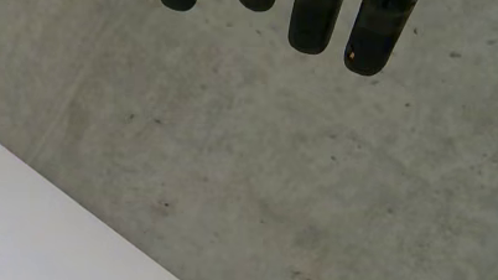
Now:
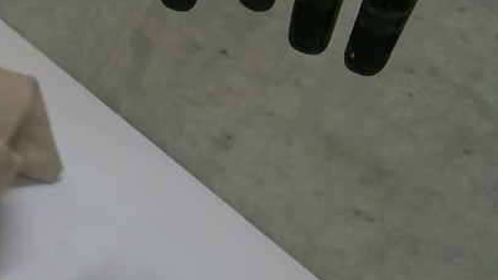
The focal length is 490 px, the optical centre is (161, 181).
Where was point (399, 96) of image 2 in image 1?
[324, 160]
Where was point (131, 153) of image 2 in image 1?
[69, 224]
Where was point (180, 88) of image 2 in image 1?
[116, 157]
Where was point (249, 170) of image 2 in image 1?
[188, 236]
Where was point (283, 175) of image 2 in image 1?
[221, 240]
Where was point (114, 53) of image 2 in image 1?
[49, 125]
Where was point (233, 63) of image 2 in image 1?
[167, 132]
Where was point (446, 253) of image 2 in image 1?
out of view
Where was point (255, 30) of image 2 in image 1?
[188, 101]
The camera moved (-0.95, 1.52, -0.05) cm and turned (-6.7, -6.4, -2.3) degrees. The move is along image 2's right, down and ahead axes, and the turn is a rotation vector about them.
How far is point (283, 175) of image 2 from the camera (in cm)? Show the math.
Same point in image 1: (221, 240)
Lens distortion: small
Corrected for the turn = (221, 240) rotated by (6.7, 6.4, 2.3) degrees = (276, 186)
Shift in y = 186 − 175 = 11 px
Pixels from centre = 186 − 181 = 5 px
Depth = (focal length × move down − pixels from centre × move ahead) / shift = (490 × 1.52 − 5 × (-0.05)) / 11 = (744.8 − (-0.25)) / 11 = 745.05 / 11 = 67.7 cm
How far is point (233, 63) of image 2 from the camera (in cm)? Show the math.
Same point in image 1: (167, 132)
Lens distortion: small
Corrected for the turn = (167, 132) rotated by (6.7, 6.4, 2.3) degrees = (226, 74)
Shift in y = 74 − 63 = 11 px
Pixels from centre = 74 − 181 = -107 px
Depth = (focal length × move down − pixels from centre × move ahead) / shift = (490 × 1.52 − (-107) × (-0.05)) / 11 = (744.8 − 5.35) / 11 = 739.45 / 11 = 67.2 cm
